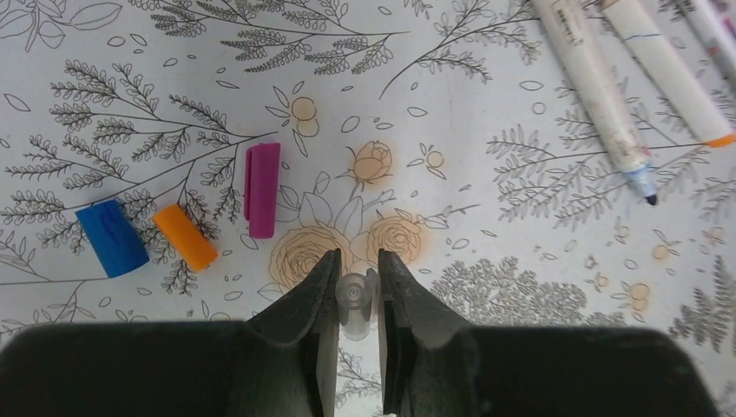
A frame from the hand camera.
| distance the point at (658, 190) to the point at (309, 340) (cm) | 20.9 |
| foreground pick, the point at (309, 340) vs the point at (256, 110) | point at (309, 340) |
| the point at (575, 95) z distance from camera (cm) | 17.7 |
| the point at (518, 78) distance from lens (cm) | 17.2 |
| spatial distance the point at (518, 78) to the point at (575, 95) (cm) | 3.1 |
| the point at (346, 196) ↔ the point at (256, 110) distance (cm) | 5.5 |
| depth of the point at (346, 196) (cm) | 17.4 |
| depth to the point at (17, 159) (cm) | 15.4 |
